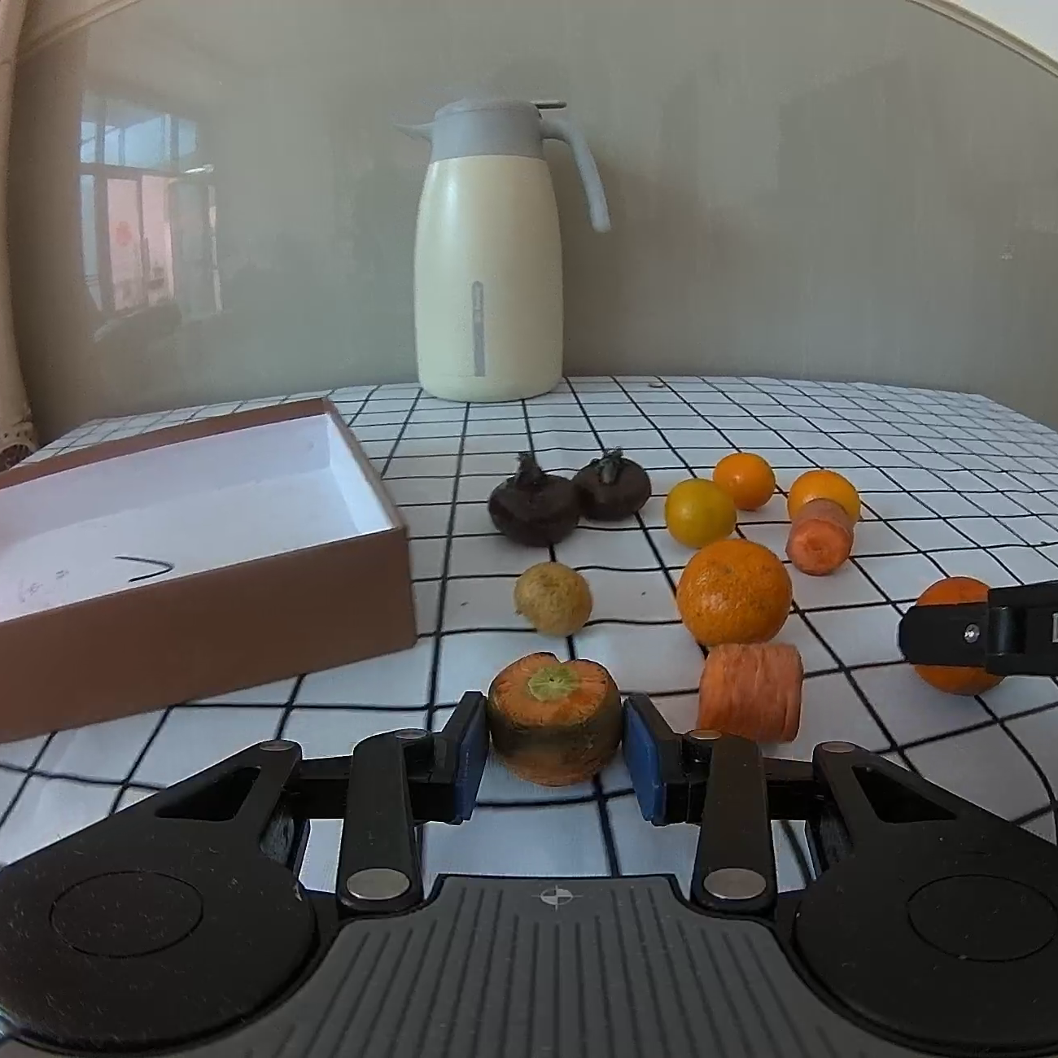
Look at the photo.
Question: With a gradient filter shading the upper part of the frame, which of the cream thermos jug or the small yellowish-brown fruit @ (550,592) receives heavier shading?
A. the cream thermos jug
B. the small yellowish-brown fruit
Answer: A.

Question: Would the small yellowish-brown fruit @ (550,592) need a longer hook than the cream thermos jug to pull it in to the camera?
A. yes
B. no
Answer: B.

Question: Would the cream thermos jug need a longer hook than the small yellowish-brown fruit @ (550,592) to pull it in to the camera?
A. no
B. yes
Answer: B.

